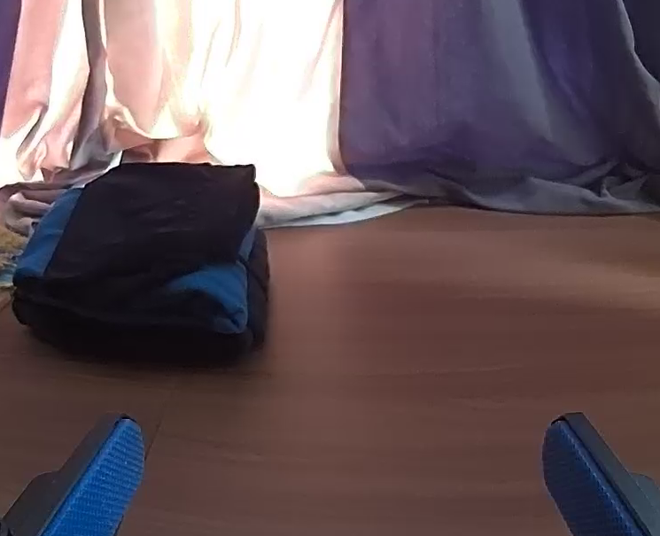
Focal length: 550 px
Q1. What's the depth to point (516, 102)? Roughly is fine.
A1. Roughly 63 cm from the viewpoint.

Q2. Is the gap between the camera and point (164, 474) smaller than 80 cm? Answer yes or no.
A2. Yes.

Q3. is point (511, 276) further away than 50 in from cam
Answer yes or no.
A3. No.

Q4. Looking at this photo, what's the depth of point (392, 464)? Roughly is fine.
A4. Estimated at 39 cm.

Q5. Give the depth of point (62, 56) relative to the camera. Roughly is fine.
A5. Point (62, 56) sits about 63 cm away.

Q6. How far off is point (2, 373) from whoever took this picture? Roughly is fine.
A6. Somewhere near 48 cm.

